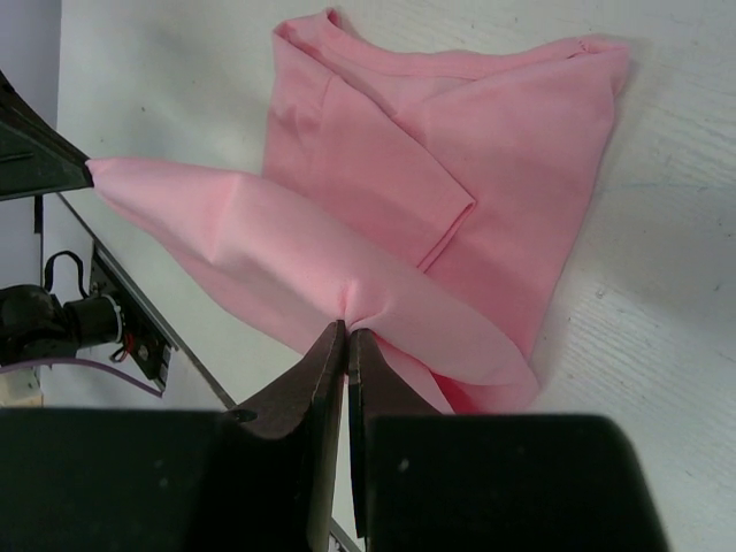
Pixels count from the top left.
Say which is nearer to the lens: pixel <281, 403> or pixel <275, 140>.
pixel <281, 403>

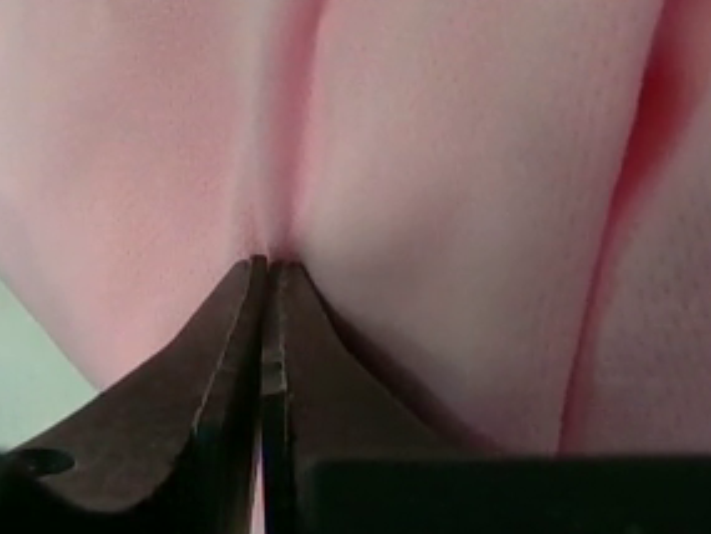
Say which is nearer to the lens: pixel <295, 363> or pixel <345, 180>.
pixel <295, 363>

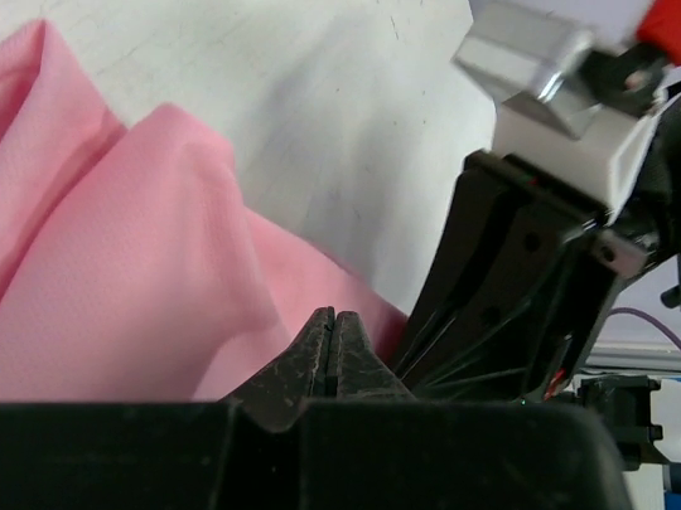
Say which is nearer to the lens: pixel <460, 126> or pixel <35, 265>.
pixel <35, 265>

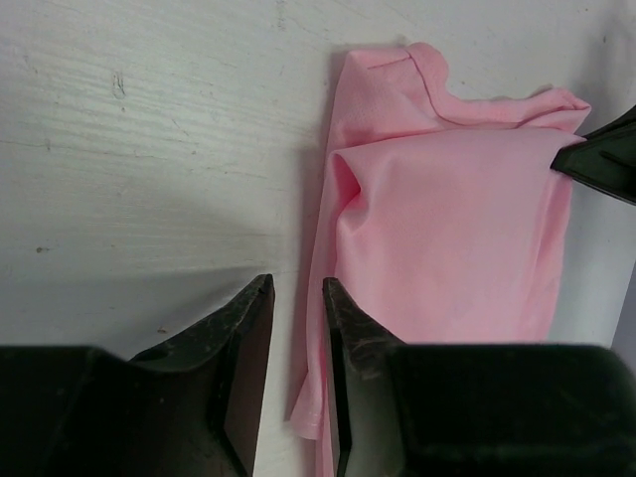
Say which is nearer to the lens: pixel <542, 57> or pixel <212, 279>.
pixel <212, 279>

